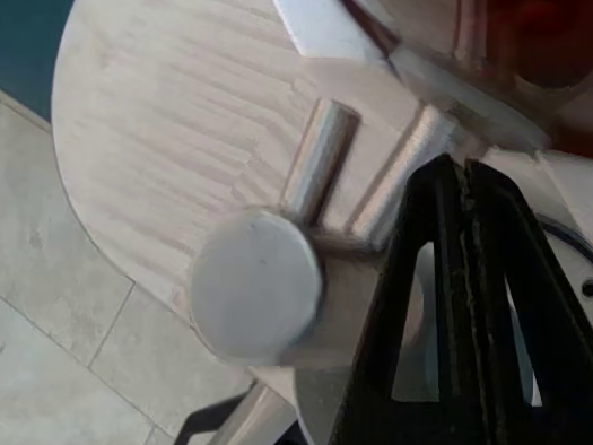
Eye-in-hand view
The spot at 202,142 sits 0.460 m from the camera.
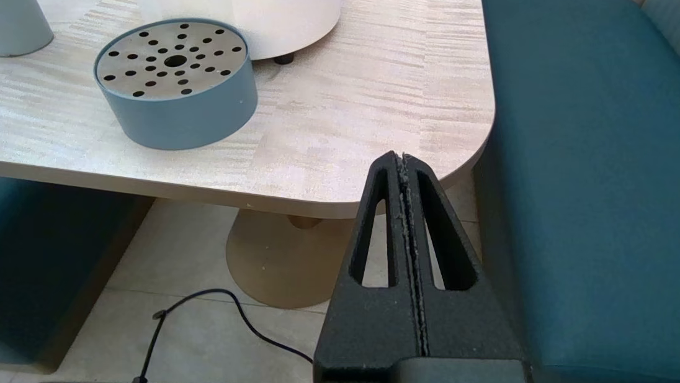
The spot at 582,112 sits 0.840 m from the camera.
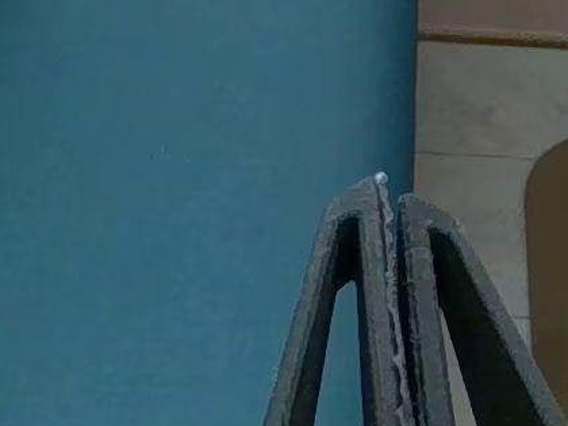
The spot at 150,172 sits 0.808 m from the camera.
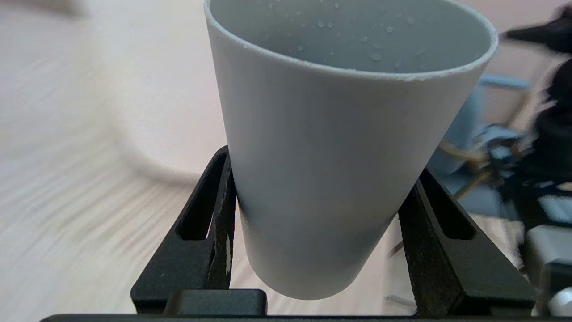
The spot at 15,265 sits 0.258 m from the camera.
